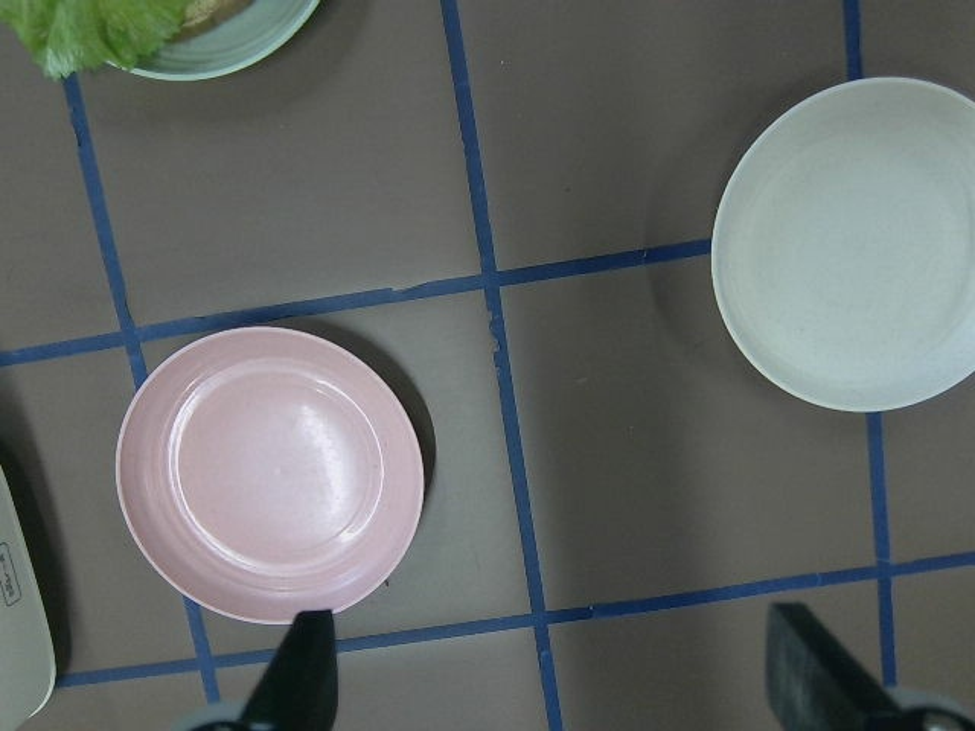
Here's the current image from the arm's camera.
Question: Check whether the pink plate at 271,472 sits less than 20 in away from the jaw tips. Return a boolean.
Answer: True

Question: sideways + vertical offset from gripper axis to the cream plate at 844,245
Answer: Right 8.5 in, then up 4.1 in

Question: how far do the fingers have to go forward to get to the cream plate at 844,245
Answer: 12.0 in

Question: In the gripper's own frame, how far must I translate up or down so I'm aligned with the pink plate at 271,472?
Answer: Down 2.0 in

